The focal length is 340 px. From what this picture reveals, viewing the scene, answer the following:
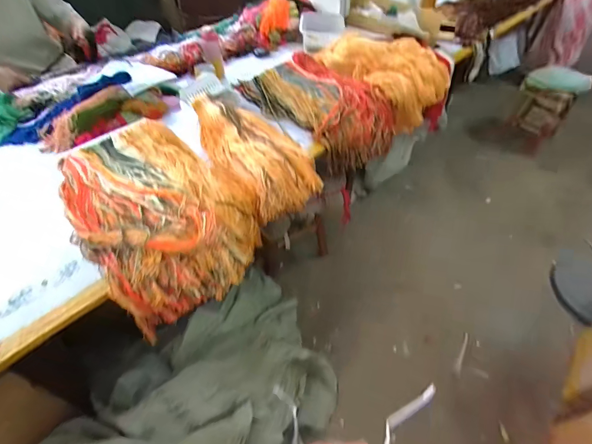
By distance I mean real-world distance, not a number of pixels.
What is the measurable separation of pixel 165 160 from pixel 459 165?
204.0 centimetres

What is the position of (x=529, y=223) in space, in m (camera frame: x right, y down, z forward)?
(1.334, 0.011, 1.951)

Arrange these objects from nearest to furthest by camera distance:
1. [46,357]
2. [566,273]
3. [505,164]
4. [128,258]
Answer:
1. [128,258]
2. [46,357]
3. [566,273]
4. [505,164]

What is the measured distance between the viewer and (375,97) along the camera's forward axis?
1186mm

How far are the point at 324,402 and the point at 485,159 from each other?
78.84 inches

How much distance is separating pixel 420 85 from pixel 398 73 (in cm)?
12.2

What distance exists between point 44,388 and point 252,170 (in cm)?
82.6

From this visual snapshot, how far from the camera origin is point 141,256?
723 mm

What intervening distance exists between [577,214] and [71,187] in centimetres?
250.3

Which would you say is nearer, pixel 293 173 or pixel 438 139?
pixel 293 173

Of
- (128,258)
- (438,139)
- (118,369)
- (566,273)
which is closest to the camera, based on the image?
(128,258)

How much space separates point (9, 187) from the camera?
3.558ft

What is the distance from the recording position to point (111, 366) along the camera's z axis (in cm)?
112.2

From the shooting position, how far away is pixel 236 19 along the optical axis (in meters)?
1.833

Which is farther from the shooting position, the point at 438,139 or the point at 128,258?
the point at 438,139

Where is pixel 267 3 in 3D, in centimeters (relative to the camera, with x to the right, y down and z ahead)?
(-14.5, -109.9, 171.0)

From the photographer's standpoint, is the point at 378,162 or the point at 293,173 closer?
the point at 293,173

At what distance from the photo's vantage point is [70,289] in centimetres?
80.9

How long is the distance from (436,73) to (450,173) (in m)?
0.990

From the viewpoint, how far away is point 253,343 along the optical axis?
3.781 ft

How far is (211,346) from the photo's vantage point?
43.94 inches

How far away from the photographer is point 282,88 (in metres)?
1.249

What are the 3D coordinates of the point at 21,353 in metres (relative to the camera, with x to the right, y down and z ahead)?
(-0.556, 0.267, 0.686)
